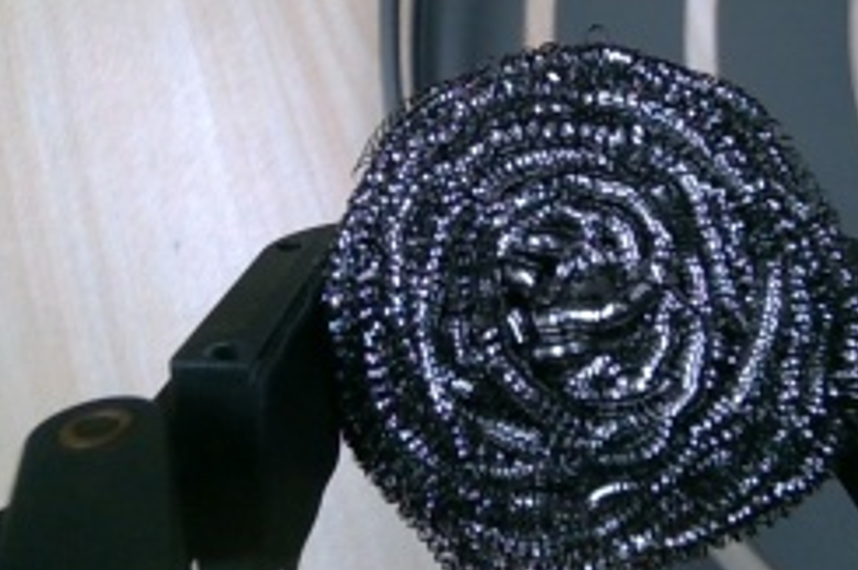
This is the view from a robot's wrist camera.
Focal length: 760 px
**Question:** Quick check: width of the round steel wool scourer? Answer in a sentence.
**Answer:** A grasp on the round steel wool scourer requires a jaw opening of about 52 mm.

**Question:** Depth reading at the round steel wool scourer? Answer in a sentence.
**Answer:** The round steel wool scourer is at a depth of 71 mm.

